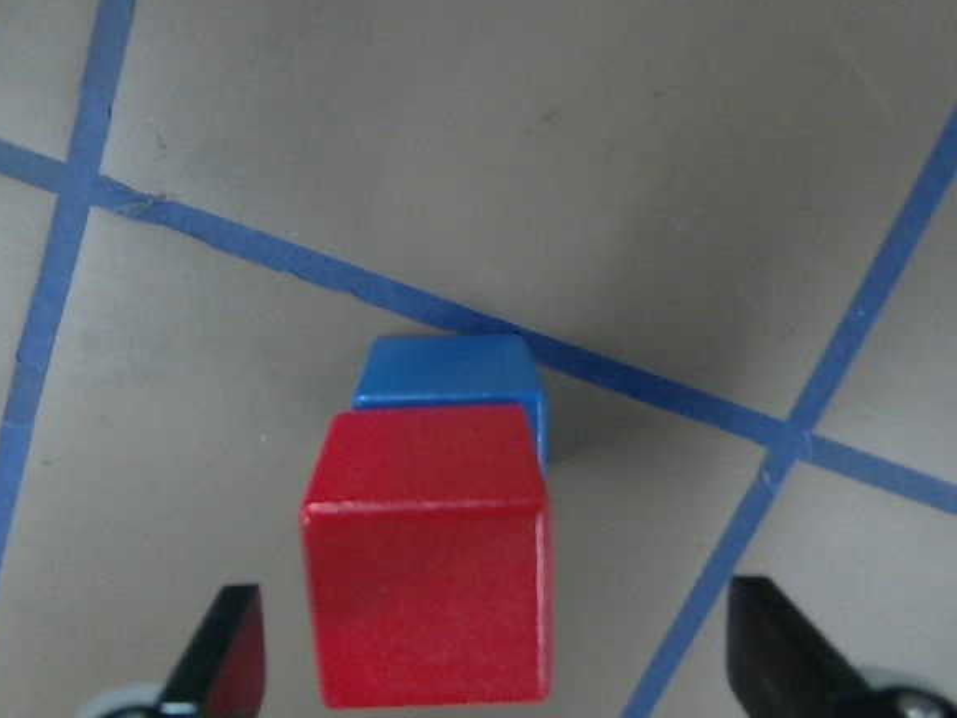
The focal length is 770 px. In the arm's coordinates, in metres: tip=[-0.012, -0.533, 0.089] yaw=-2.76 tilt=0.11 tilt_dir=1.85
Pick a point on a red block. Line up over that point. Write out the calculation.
Red block: pixel (424, 508)
Spot straight below the gripper: (489, 598)
Error right in the image ≈ -0.013 m
Error up in the image ≈ 0.022 m
Image right, in the arm's axes = (cos(yaw), sin(yaw)) = (cos(-2.76), sin(-2.76)) = (-0.928, -0.372)
Image up, in the arm's axes = (-sin(yaw), cos(yaw)) = (0.372, -0.928)
Move = error right · image right + error up · image up = -0.013 · (-0.928, -0.372) + 0.022 · (0.372, -0.928) = (0.020, -0.016) m
Goal = tip + move = (-0.012, -0.533) + (0.020, -0.016) = (0.008, -0.549) m
Length of the move = √(0.020² + (-0.016)²) = 0.026 m
Lined up before moving (within 0.02 m)? 0.026 ≥ 0.02, so no
